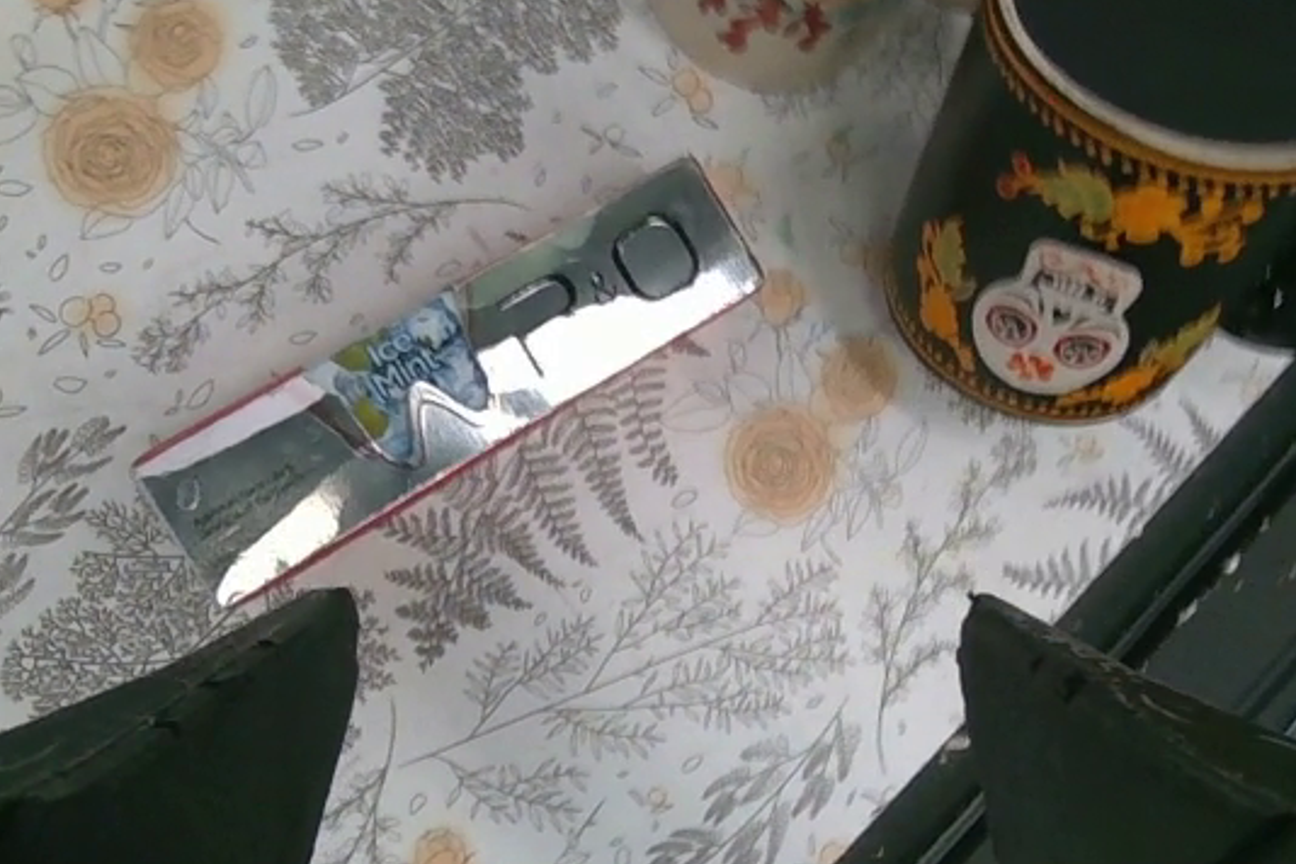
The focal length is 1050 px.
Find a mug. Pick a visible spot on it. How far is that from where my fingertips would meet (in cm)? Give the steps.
Where the fingertips would meet: pixel (649, 616), depth ≈ 14.9 cm
Mug: pixel (1178, 74), depth ≈ 24.5 cm
Ahead = object depth - fingertip depth = 24.5 - 14.9 = 9.6 cm
Right of the fingertips ≈ 12.4 cm
Down from the fingertips ≈ -11.6 cm
Distance = √(ahead² + right² + down²) = √(9.6² + 12.4² + (-11.6)²) = 19.5 cm
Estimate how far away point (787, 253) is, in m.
0.364
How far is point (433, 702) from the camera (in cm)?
34.0
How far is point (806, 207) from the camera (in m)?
0.366
